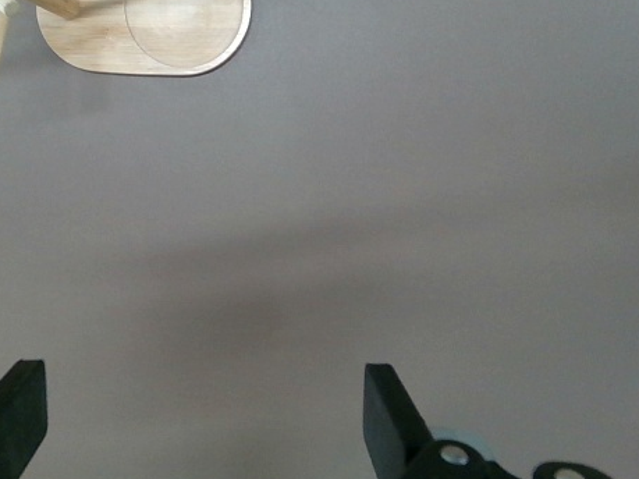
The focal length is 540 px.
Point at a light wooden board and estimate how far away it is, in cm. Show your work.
Location: (167, 3)
Endpoints: (81, 6), (249, 6)
Apparent size = 249 − 81 = 168 px
Real size ≈ 17.1 cm
Distance from the camera = focal length × real size / apparent size = 540 × 17.1 / 168 = 55.0 cm
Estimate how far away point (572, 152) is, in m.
0.543
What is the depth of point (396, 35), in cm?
53.9
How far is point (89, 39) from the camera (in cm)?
55.1
